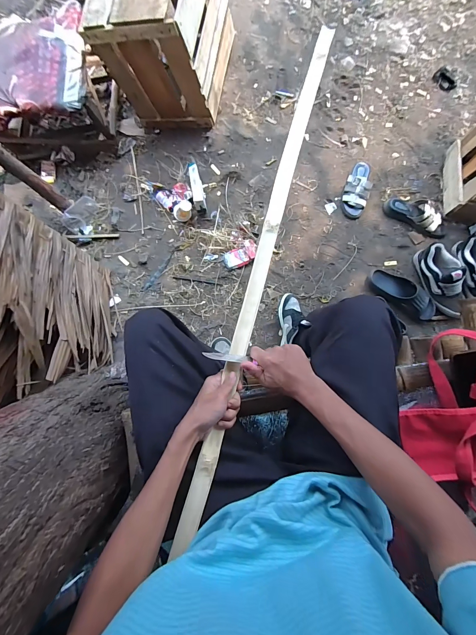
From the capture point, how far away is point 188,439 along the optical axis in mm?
439

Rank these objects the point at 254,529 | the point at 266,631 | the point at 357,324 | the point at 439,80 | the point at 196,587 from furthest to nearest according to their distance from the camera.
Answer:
1. the point at 439,80
2. the point at 357,324
3. the point at 254,529
4. the point at 196,587
5. the point at 266,631

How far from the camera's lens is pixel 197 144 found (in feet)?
4.031

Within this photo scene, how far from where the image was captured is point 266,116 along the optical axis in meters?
1.266

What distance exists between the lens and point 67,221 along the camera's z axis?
1.147 m

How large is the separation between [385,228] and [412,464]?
1.013 m

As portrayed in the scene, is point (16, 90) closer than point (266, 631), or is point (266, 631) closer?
point (266, 631)

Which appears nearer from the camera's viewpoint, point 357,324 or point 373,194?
point 357,324

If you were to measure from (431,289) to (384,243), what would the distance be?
0.244m

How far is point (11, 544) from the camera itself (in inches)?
11.82

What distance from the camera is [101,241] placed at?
116.6cm

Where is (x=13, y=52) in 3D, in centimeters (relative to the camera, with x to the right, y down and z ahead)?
(-82.1, -96.8, 106.3)

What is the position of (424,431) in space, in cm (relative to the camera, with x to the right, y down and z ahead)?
(33.4, 20.3, 52.0)

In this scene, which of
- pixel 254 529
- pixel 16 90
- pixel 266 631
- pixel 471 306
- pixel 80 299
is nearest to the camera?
pixel 266 631

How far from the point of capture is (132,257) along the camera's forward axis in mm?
1142

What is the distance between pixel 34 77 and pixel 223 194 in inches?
30.91

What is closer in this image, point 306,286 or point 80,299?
point 80,299

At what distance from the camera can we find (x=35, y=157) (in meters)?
1.317

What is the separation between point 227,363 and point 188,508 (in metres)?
0.225

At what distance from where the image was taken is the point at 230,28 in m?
1.228

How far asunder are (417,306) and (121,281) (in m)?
1.079

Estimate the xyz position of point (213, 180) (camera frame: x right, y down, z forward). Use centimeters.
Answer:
(-10.3, -56.6, 120.6)

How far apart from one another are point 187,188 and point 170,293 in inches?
17.42
